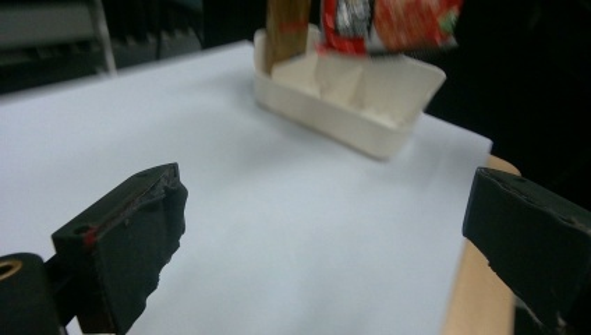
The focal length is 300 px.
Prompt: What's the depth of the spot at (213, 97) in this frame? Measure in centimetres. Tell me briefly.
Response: Looking through the camera, the spot at (213, 97) is about 43.8 cm away.

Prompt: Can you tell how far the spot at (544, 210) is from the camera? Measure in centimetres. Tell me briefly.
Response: In this image, the depth of the spot at (544, 210) is roughly 6.5 cm.

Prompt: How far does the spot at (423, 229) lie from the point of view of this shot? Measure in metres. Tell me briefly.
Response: From the viewpoint of this photo, the spot at (423, 229) is 0.298 m away.

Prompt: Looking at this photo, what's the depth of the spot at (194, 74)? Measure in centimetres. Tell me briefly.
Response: The depth of the spot at (194, 74) is 48.8 cm.

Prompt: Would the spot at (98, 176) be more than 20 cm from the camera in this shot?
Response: Yes

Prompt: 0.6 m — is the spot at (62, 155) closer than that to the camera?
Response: Yes

